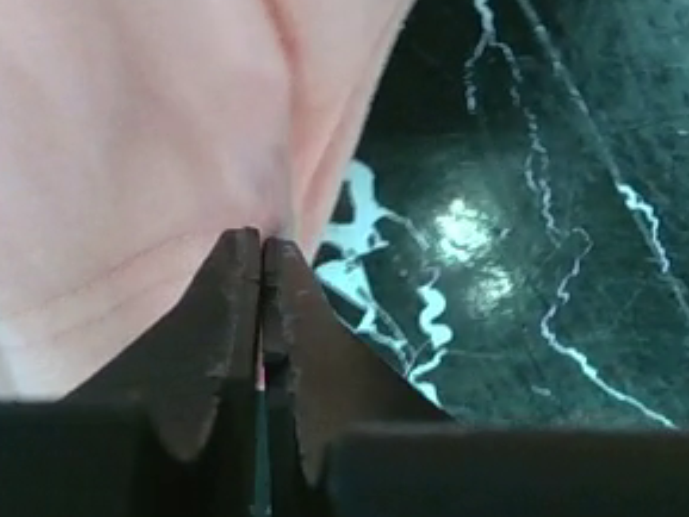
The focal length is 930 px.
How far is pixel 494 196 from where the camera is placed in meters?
0.166

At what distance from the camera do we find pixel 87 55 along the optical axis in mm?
150

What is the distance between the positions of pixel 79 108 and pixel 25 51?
13mm

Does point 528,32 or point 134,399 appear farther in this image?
point 528,32

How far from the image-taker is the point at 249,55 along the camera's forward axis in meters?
0.147

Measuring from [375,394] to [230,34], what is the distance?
0.078 metres

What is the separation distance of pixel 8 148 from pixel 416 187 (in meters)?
0.073

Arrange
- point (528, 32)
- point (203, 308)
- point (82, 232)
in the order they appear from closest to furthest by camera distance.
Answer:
point (203, 308) < point (528, 32) < point (82, 232)

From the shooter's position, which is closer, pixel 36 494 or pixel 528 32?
pixel 36 494

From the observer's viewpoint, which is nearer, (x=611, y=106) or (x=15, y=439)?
(x=15, y=439)

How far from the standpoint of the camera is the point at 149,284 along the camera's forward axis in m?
0.176

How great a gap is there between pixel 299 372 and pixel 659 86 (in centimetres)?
9.1

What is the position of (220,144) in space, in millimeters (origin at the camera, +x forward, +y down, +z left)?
(157, -20, 21)

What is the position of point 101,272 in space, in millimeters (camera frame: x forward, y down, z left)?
(176, 3, 46)

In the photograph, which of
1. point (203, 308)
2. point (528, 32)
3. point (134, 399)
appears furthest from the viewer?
point (528, 32)

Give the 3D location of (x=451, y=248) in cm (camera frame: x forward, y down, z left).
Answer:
(17.3, -0.2, -1.9)

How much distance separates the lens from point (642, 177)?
159mm

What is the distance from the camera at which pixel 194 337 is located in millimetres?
101

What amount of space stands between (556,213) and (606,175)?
0.011 m

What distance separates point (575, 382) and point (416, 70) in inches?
2.72

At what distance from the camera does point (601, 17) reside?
14.6 centimetres

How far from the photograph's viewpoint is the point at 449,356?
18.6 centimetres

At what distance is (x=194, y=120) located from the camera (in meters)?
0.156
